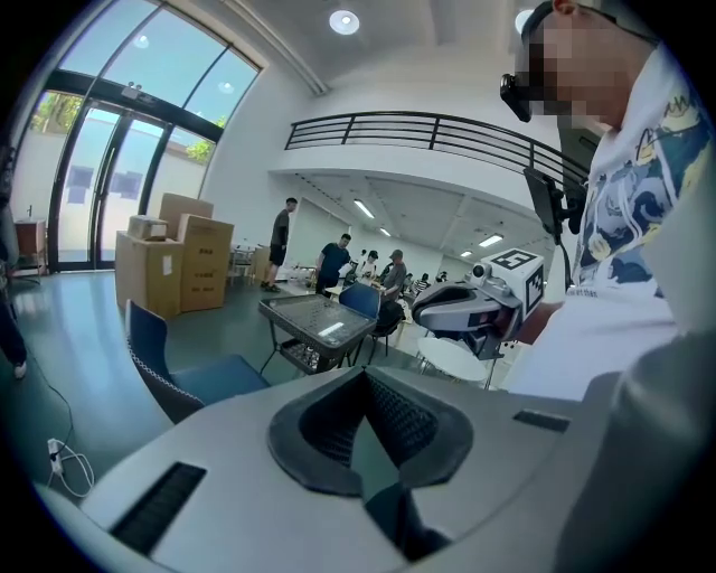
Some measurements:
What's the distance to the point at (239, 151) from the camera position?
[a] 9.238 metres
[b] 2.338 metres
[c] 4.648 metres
[b] 2.338 metres
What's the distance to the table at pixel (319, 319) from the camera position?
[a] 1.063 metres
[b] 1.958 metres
[a] 1.063 metres
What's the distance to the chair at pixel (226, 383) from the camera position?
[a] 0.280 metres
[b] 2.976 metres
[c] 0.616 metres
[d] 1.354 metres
[c] 0.616 metres
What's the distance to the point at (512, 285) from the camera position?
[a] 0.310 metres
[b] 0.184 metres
[b] 0.184 metres
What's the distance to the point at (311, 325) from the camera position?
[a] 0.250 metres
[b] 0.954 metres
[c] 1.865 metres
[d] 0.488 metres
[b] 0.954 metres
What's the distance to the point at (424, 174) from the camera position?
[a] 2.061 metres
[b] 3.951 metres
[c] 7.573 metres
[a] 2.061 metres
